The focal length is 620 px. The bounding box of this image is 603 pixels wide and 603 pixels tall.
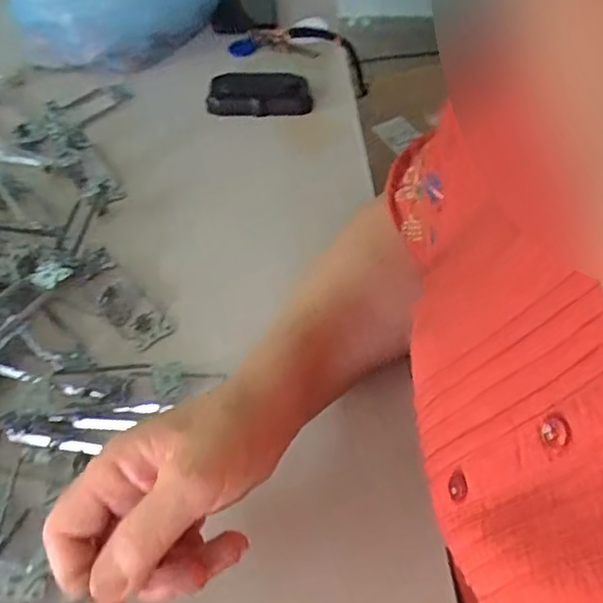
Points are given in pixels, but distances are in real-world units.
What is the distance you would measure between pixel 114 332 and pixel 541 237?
0.32 meters

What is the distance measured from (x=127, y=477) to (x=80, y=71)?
0.56m

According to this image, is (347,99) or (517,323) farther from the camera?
(347,99)

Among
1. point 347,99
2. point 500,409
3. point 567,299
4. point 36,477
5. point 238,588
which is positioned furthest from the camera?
point 347,99

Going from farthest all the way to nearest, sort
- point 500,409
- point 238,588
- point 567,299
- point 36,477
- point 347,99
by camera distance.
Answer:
point 347,99
point 36,477
point 238,588
point 500,409
point 567,299

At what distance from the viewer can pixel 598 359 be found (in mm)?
248

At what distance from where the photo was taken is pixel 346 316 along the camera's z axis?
39.2 centimetres

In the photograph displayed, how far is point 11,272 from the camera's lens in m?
0.47

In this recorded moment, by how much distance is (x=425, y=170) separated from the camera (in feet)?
1.33

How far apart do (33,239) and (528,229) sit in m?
0.37

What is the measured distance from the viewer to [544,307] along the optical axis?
265 mm

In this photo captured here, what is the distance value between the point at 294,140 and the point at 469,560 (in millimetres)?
435

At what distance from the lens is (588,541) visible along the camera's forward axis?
237mm

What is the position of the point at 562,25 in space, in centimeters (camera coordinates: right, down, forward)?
(27.1, -28.6, 64.2)

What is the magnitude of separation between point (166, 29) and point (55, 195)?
225mm

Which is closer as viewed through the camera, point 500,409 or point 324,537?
point 500,409

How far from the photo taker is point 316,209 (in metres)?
0.59

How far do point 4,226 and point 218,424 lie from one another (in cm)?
31.3

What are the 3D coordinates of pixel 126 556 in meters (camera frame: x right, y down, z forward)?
(-0.079, 0.114, 0.277)

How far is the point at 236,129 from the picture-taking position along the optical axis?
2.079ft

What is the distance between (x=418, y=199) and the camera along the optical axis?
16.45 inches

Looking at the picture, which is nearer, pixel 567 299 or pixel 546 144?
pixel 567 299

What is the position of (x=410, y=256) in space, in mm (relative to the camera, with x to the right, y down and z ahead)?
(75, -31, 423)
